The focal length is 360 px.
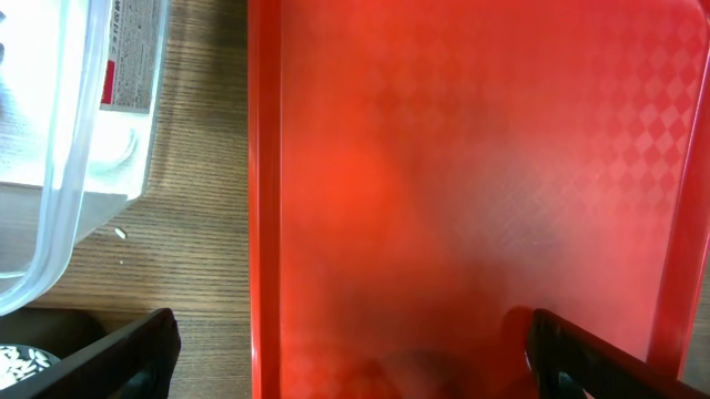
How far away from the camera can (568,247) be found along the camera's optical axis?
0.772ft

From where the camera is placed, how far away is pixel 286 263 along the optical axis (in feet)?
0.645

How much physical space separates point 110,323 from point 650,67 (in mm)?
349

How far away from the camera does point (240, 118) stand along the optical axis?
0.181 meters

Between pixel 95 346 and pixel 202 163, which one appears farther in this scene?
pixel 202 163

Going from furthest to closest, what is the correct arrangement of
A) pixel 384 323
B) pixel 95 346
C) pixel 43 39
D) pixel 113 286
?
pixel 384 323
pixel 113 286
pixel 43 39
pixel 95 346

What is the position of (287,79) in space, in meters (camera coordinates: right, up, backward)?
(-0.034, 0.061, -0.182)

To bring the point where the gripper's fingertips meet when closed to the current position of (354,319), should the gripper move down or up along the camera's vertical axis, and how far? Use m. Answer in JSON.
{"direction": "down", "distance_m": 0.036}

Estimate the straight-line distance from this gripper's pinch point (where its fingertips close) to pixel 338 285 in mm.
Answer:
111

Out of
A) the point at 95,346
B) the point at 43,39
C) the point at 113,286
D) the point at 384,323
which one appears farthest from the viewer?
the point at 384,323

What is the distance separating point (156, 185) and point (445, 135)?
15.4 cm

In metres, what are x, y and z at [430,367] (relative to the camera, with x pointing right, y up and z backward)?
(0.048, -0.106, -0.227)

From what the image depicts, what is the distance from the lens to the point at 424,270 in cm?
21.5

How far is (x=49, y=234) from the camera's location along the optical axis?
84mm

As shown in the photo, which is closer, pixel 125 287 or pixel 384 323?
pixel 125 287

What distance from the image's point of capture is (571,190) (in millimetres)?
228

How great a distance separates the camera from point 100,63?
89mm

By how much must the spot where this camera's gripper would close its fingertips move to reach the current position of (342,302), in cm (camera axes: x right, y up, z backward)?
(-0.7, -2.5, -11.2)

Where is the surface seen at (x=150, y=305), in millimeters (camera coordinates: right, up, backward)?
(-107, -55, -186)

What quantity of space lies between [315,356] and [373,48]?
175 millimetres

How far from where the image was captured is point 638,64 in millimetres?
223

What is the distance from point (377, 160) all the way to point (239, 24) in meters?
0.096

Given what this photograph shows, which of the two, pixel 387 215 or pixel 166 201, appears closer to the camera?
pixel 166 201

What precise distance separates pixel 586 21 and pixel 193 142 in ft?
0.764

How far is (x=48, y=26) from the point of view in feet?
0.512

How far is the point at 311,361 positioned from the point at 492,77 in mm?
195

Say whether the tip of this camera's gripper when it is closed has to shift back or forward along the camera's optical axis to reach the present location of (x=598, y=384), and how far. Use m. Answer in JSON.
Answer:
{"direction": "back", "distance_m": 0.027}
